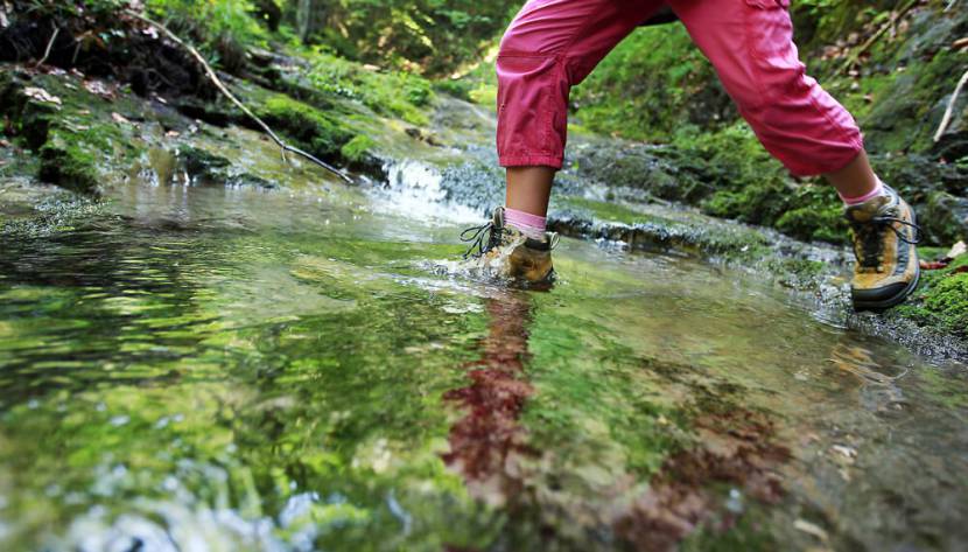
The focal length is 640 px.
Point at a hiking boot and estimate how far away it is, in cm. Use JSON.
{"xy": [883, 251], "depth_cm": 108.8}
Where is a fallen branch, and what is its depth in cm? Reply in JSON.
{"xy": [232, 98], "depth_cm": 188.3}
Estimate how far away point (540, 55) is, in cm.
101.0
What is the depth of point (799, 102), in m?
0.953
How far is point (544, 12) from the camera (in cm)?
100.9
